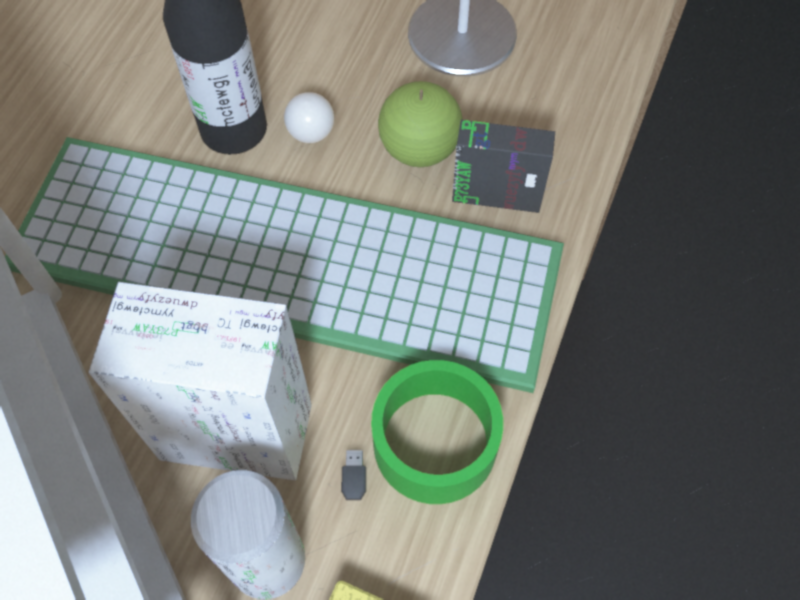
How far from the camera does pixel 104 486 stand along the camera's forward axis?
64.1cm

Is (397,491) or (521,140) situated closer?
(397,491)

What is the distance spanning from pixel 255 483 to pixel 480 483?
0.189m

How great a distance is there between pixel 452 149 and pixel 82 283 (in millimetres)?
318

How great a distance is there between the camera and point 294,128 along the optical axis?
2.519 feet

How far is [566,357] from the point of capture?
1.397 m

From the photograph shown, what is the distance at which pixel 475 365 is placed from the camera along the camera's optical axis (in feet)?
2.248

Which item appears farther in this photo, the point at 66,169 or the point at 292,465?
the point at 66,169

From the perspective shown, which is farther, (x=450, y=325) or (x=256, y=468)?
(x=450, y=325)

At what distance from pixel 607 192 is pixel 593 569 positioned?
673 mm

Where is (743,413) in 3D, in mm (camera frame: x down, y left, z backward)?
(169, -511, -1354)

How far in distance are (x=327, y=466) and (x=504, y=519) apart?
26.70 inches

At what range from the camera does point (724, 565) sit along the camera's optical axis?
1255mm

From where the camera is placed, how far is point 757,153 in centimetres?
156.8

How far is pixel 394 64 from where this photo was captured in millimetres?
836

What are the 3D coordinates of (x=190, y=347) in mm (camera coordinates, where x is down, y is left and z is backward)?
(27, 120, -522)

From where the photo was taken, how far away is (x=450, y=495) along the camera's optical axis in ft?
2.076
